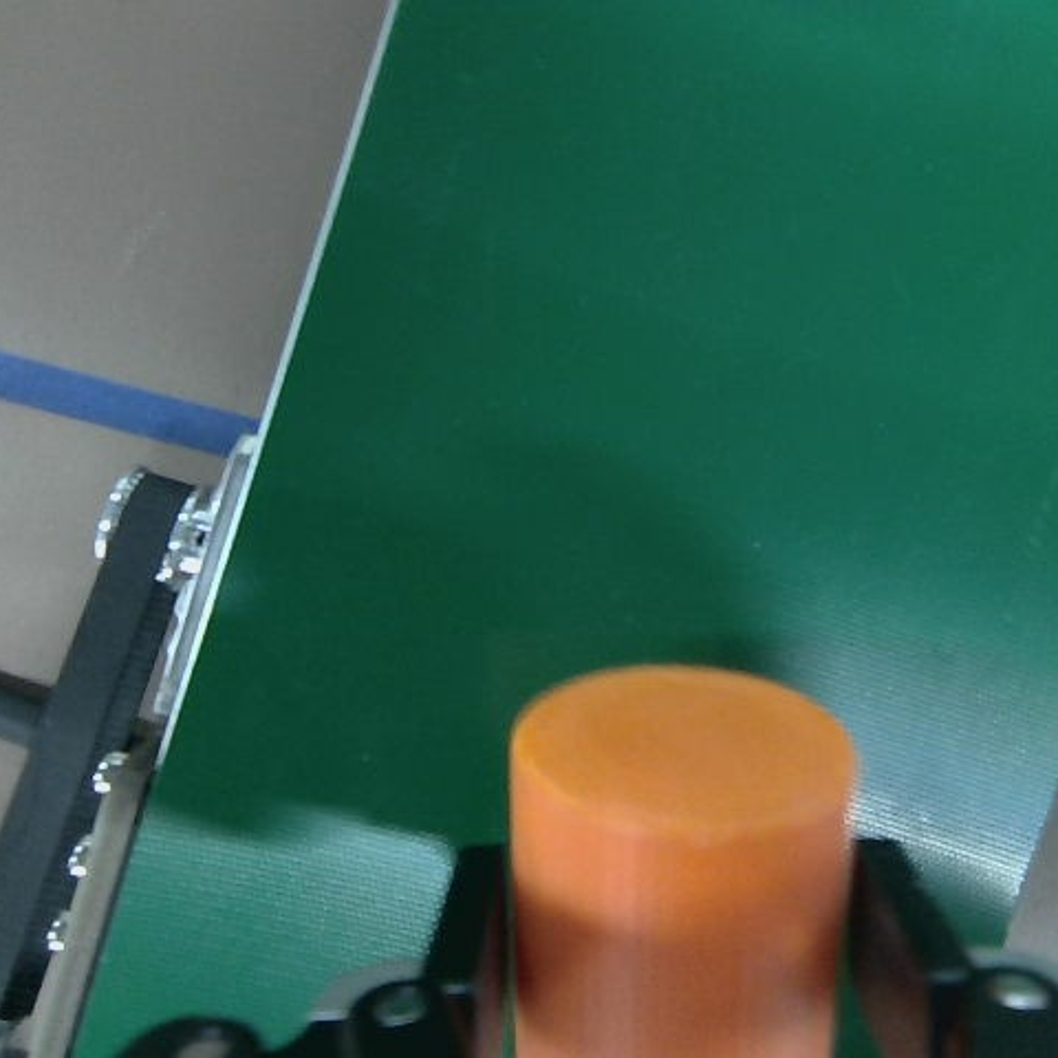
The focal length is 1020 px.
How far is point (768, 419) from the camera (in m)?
0.169
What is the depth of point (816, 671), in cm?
17.3
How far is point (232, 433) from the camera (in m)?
0.229
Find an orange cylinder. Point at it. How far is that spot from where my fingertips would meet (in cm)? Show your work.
Where the fingertips would meet: at (673, 899), depth ≈ 16.0 cm
Orange cylinder: at (684, 854), depth ≈ 12.8 cm
Ahead = object depth − fingertip depth = 12.8 − 16.0 = -3.2 cm
Right of the fingertips ≈ -0.1 cm
Down from the fingertips ≈ -1.7 cm
Straight-line distance = √(ahead² + right² + down²) = √((-3.2)² + (-0.1)² + (-1.7)²) = 3.6 cm
